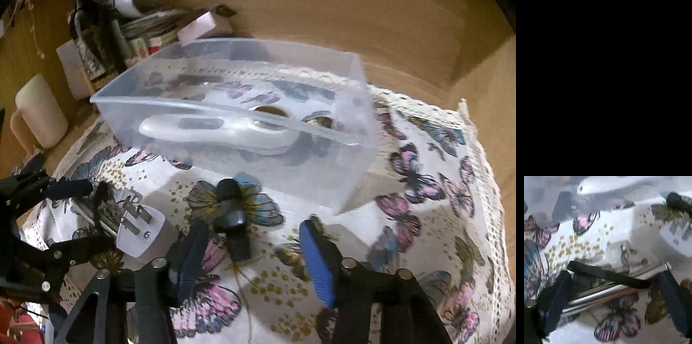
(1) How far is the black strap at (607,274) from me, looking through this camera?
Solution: The black strap at (607,274) sits about 12.2 cm away.
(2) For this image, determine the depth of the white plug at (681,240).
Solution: That's 12.0 cm.
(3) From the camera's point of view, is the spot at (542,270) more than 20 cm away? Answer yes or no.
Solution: no
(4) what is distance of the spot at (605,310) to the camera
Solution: About 12.1 cm.
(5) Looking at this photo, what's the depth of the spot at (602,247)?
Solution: I'd estimate 14.7 cm.
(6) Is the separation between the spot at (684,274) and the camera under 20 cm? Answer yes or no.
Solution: yes
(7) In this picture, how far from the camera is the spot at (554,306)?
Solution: Estimated at 8.3 cm.
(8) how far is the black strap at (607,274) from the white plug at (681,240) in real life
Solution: It comes to 6.8 cm.
